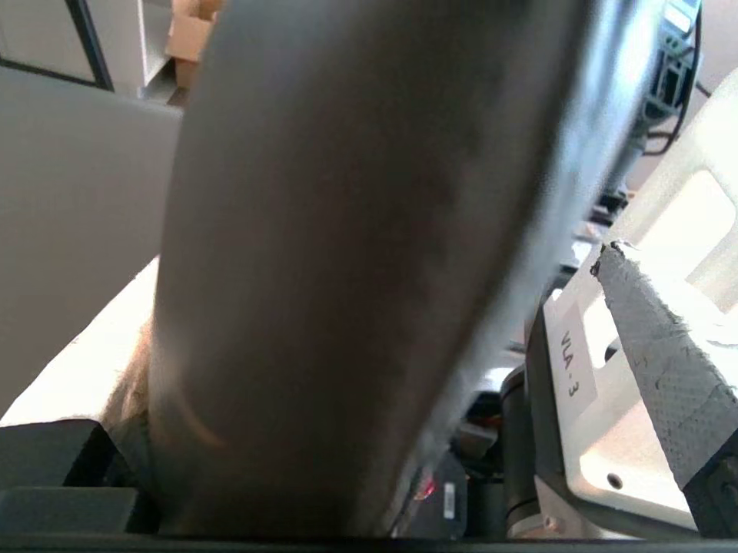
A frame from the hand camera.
Judging from the image, how far is the surface at (5, 187) from the surface at (64, 149)?
=> Around 0.06 m.
So how far away from us is the surface at (588, 380) in this picture?
=> Around 0.35 m.
does the surface at (64, 149) sit further than 0.5 m away from the lens
Write 1 for yes and 0 for no.
=> 0
ok so the surface at (625, 407) and the surface at (729, 253), which one is further away from the camera in this shot
=> The surface at (625, 407).
Taking depth into account, what's the distance between the surface at (588, 380) and the surface at (594, 402)?
=> Around 0.02 m.
Estimate how far from the lens the surface at (5, 187) is.
=> Around 0.35 m.
How far back from the lens is the surface at (606, 489)?
=> Around 0.31 m.
How far from the surface at (729, 253) is the surface at (625, 407)?
=> Around 0.11 m.
